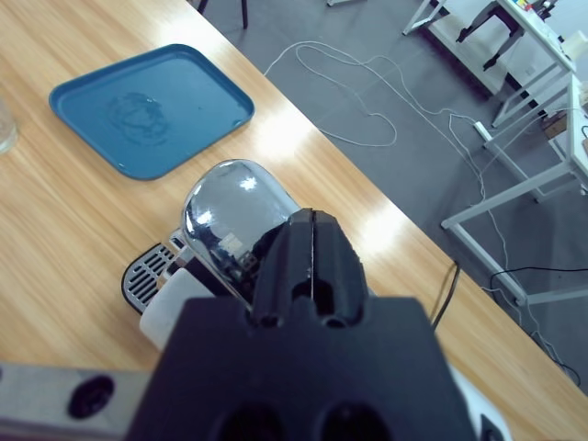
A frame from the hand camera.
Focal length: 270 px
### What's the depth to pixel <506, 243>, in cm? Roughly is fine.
about 197 cm

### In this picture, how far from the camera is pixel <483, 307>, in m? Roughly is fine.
about 0.50 m

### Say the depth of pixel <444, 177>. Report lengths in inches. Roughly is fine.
about 78 in

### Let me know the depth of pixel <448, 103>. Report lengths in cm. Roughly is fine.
about 249 cm

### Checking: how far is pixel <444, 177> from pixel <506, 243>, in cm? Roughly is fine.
about 66 cm

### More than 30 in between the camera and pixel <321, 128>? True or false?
true

